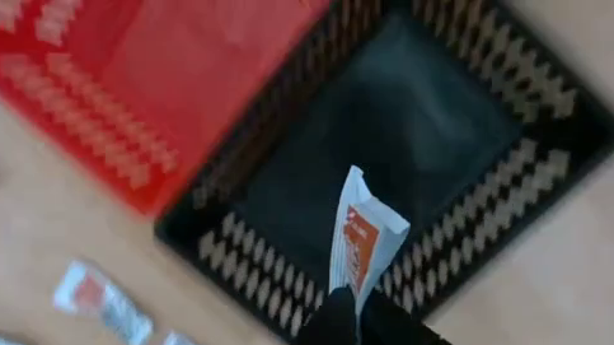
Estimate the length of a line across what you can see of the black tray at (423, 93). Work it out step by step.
Actual size ≈ 15.1 cm
Edge pixels: (242, 305), (525, 26)
Size in pixels = √((525 − 242)² + (305 − 26)²) = 397 px
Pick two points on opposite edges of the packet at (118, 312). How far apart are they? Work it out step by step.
Actual size ≈ 6.3 cm
Edge pixels: (63, 280), (152, 332)
Size in pixels = √((152 − 63)² + (332 − 280)²) = 103 px
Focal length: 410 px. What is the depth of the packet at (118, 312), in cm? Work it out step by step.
Depth = focal length × actual size ÷ size in pixels = 410 × 6.3 ÷ 103 = 25.1 cm
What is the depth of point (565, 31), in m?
0.178
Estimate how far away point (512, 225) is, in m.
0.155
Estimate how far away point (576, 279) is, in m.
0.208
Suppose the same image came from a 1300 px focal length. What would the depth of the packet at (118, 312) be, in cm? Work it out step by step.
Depth = focal length × actual size ÷ size in pixels = 1300 × 6.3 ÷ 103 = 79.5 cm
